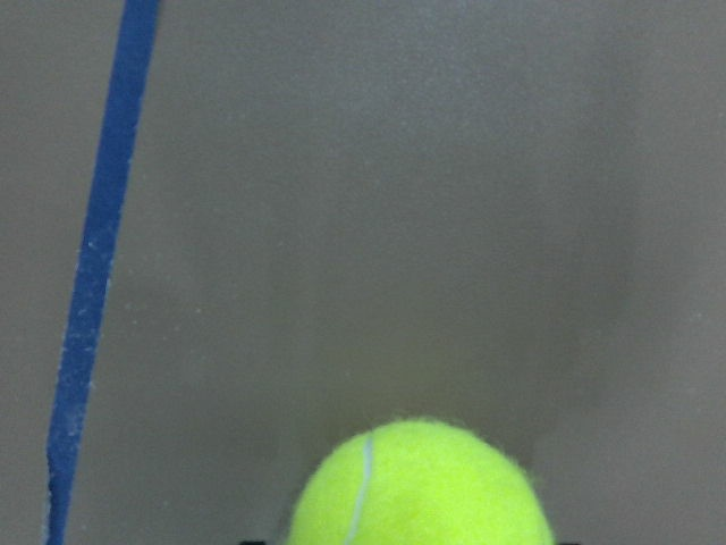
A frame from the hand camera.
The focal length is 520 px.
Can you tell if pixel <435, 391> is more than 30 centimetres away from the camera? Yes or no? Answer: no
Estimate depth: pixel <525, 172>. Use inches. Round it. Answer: 6
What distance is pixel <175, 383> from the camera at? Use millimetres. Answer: 162
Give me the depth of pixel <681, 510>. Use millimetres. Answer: 178
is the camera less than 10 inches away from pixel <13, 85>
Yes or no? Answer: yes
